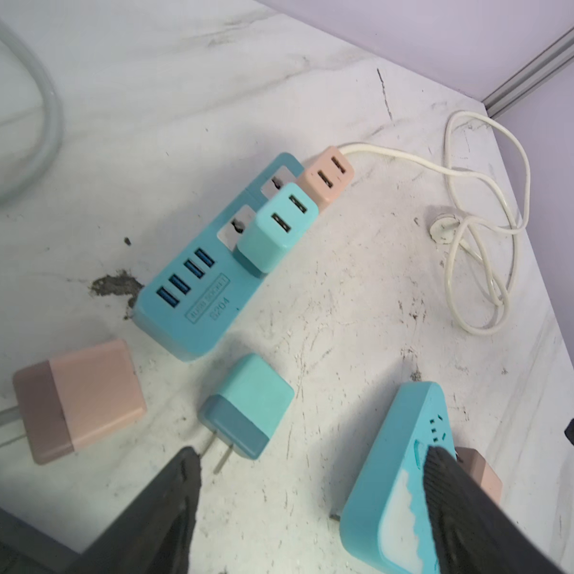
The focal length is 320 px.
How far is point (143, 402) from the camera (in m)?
0.167
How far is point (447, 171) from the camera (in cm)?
41.9
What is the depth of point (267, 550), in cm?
20.1
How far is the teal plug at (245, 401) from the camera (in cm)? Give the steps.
Real size ≈ 4.1 cm
Endpoints: (223, 383), (276, 427)
Size in pixels = √((276 - 223)² + (427 - 383)²) = 69 px
Distance from the camera = focal length · real size / size in pixels = 320 · 4.1 / 69 = 19.0 cm
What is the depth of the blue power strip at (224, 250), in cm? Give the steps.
Real size ≈ 4.7 cm
Endpoints: (204, 229), (259, 285)
Size in pixels = √((259 - 204)² + (285 - 229)²) = 78 px
Distance from the camera = focal length · real size / size in pixels = 320 · 4.7 / 78 = 19.3 cm
